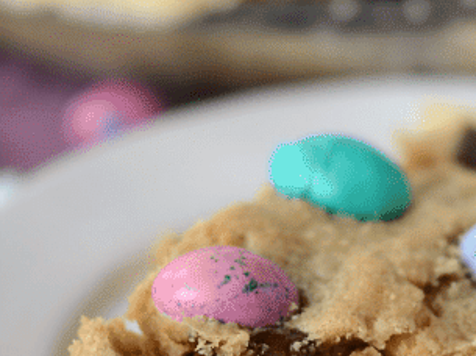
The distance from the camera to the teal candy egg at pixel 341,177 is 231 millimetres.
